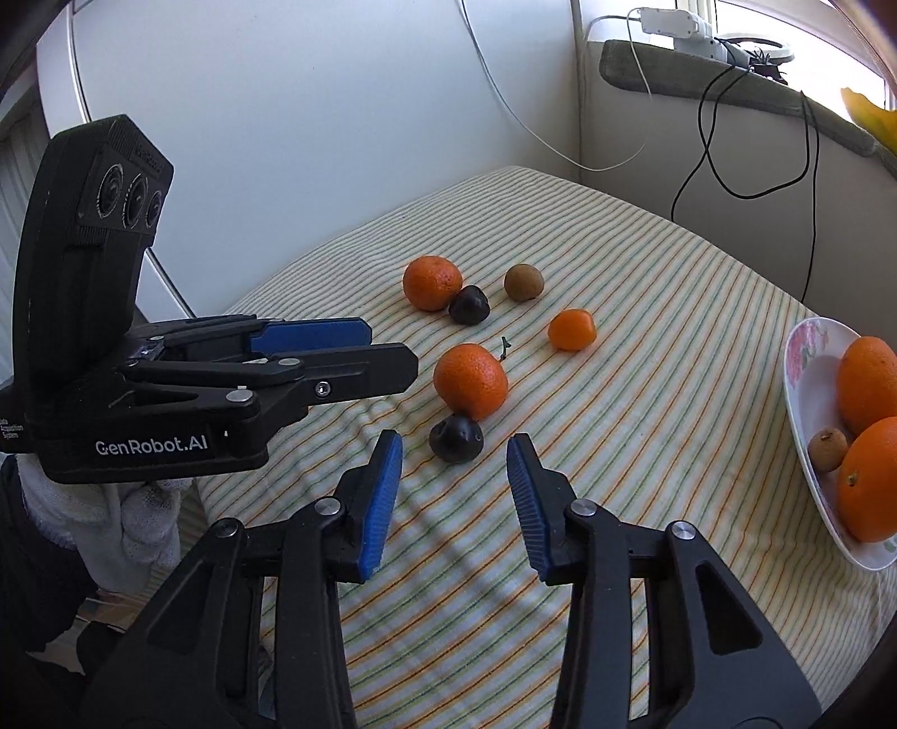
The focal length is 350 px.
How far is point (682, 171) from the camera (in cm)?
35.6
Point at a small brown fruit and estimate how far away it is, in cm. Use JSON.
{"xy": [525, 282], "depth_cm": 21.7}
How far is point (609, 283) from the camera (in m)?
0.227
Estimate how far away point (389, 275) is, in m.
0.266
